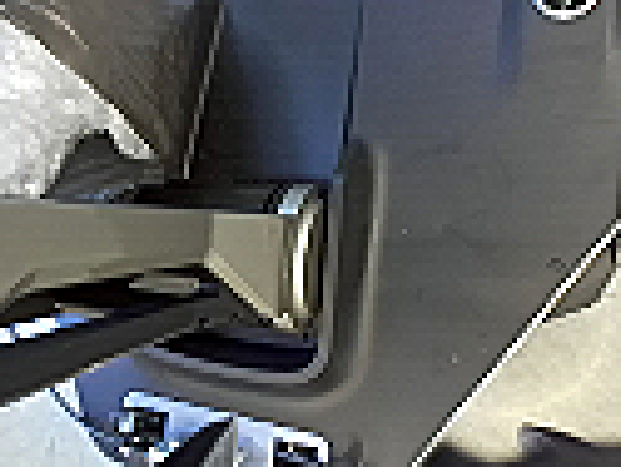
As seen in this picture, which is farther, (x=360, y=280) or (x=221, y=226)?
(x=360, y=280)

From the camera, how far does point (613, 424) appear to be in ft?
1.919

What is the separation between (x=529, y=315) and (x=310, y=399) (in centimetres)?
19.0

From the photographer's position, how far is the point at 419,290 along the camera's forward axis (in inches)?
14.78

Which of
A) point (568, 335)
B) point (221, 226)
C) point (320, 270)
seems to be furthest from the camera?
point (568, 335)

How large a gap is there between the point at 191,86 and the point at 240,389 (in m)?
0.317

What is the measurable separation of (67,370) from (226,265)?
0.109m

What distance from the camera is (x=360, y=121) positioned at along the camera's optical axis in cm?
40.5

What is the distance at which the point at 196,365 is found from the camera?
43.2cm

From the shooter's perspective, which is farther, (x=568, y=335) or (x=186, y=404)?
(x=568, y=335)

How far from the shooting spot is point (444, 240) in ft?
1.258

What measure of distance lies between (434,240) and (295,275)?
0.132m

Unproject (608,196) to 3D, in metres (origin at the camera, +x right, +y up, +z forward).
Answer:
(0.223, 0.028, 0.333)

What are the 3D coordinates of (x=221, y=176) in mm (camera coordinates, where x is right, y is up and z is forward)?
(-93, 60, 471)

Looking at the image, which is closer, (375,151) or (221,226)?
(221,226)

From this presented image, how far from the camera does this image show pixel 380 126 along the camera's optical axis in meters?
0.401

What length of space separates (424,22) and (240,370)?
1.164 ft

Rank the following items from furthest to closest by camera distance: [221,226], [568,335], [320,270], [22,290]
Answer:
[568,335], [320,270], [221,226], [22,290]

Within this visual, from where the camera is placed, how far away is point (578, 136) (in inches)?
13.94

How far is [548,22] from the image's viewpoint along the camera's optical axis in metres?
0.370

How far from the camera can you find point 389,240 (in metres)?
0.385

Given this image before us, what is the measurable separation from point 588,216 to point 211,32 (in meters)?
0.416

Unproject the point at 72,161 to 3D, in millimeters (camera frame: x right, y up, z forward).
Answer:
(-177, 54, 336)
